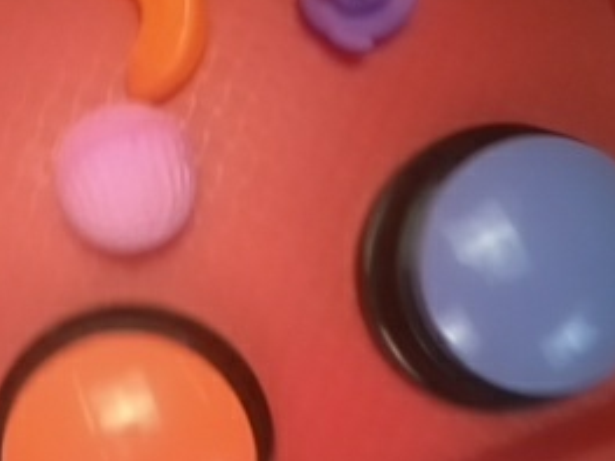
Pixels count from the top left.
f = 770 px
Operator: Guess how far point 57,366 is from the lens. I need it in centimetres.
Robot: That's 19.7 centimetres.
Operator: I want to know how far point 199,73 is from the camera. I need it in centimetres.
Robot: The depth is 24.9 centimetres.
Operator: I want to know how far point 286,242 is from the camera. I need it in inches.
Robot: Around 9.8 inches.
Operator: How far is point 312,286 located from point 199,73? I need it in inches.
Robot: Somewhere around 3.0 inches.
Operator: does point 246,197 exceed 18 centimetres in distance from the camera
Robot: yes
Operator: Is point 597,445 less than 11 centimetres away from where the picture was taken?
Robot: no
